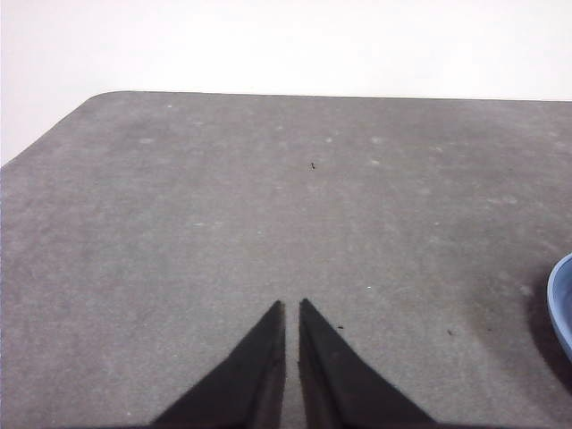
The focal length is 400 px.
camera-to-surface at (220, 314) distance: 27.9 centimeters.
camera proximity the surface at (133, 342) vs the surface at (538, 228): The surface at (133, 342).
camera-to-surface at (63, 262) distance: 32.0 centimeters.
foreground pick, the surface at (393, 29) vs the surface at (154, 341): The surface at (154, 341).
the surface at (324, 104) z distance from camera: 68.4 centimeters.
